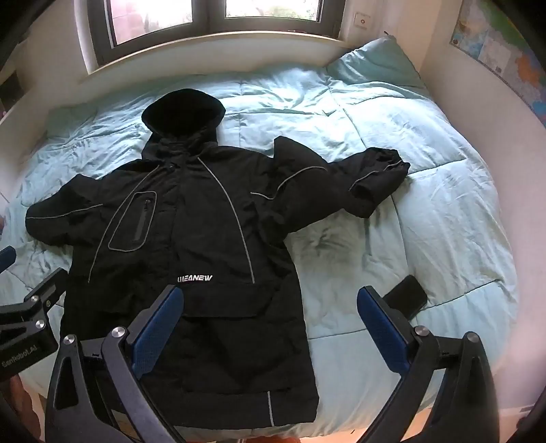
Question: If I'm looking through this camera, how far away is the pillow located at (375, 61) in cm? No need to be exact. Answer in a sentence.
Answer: From the viewpoint of this photo, the pillow located at (375, 61) is 56 centimetres away.

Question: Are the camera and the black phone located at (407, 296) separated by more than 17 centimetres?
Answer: Yes.

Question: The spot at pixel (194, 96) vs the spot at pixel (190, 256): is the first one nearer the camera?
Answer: No.

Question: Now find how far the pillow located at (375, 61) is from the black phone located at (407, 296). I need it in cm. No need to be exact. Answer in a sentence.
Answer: The segment joining the black phone located at (407, 296) and the pillow located at (375, 61) has a length of 83 centimetres.

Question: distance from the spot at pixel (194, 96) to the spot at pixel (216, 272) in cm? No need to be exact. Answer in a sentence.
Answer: The distance from the spot at pixel (194, 96) to the spot at pixel (216, 272) is 53 centimetres.

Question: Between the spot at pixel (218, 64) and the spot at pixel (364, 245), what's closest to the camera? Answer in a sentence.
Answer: Of the spot at pixel (364, 245) and the spot at pixel (218, 64), the one nearer the lens is the spot at pixel (364, 245).

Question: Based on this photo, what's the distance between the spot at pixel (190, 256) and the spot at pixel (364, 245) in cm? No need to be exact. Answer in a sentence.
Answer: The direct distance between the spot at pixel (190, 256) and the spot at pixel (364, 245) works out to 37 centimetres.

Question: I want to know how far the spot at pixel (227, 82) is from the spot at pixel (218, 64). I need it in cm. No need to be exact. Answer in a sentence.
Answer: Measured point to point, the spot at pixel (227, 82) and the spot at pixel (218, 64) are 14 centimetres apart.

